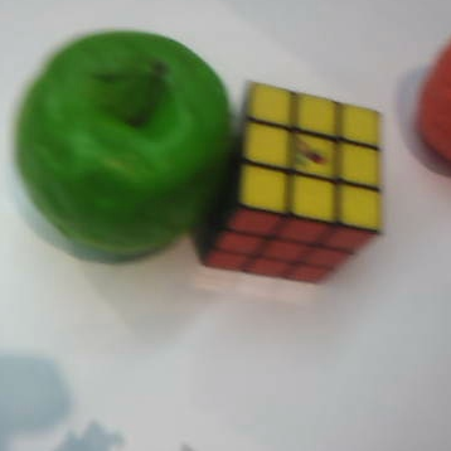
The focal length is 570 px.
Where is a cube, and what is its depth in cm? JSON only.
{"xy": [297, 207], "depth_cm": 20.6}
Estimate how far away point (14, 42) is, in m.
0.266
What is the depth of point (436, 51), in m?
0.339
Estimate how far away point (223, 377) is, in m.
0.238
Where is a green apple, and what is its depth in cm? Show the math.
Location: (124, 125)
Edge pixels: (61, 231), (184, 47)
Size in pixels = sqrt((184 - 61)**2 + (231 - 47)**2) = 221 px
Physical size ~ 7.9 cm
Depth = focal length * physical size / size in pixels = 570 * 7.9 / 221 = 20.4 cm
